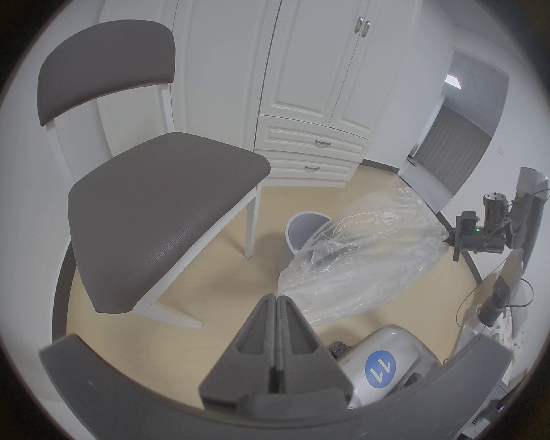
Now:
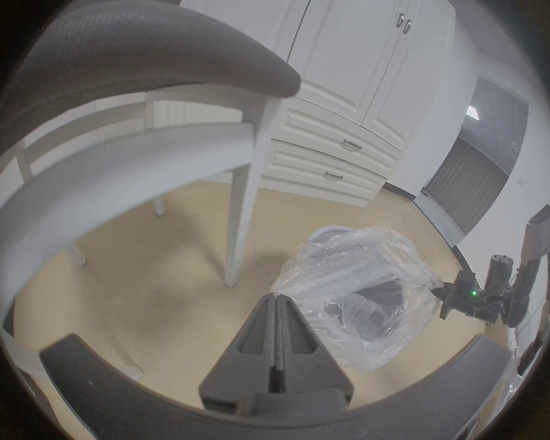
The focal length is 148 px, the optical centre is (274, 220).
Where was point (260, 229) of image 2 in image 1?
[261, 218]
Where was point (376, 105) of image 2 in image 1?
[340, 108]
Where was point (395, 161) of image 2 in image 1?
[364, 147]
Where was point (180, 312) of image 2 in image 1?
[220, 278]
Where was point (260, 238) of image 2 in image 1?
[262, 224]
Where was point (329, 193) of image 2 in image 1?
[310, 181]
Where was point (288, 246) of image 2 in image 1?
[281, 227]
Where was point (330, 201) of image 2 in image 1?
[312, 187]
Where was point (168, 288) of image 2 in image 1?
[209, 266]
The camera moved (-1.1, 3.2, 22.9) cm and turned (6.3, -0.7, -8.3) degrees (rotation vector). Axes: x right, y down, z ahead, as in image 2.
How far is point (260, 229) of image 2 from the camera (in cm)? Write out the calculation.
Same point in image 1: (261, 218)
Lens distortion: small
Corrected for the turn = (261, 218) rotated by (-6.3, 0.7, 8.3) degrees = (262, 233)
Shift in y = 233 - 229 = 4 px, too small to triangulate
Estimated depth: about 55.1 cm
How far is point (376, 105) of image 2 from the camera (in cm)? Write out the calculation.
Same point in image 1: (340, 108)
Lens distortion: too large to triangulate
Estimated depth: about 46.9 cm
